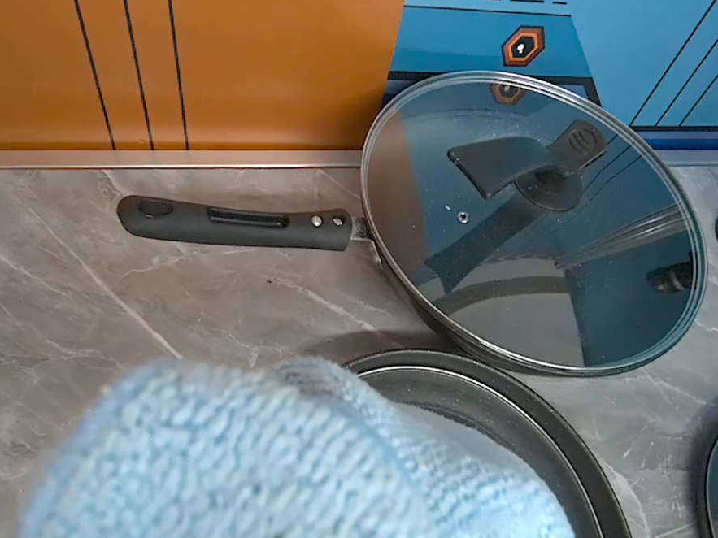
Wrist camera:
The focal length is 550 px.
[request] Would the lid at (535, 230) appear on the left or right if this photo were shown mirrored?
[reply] left
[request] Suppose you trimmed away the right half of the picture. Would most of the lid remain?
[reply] no
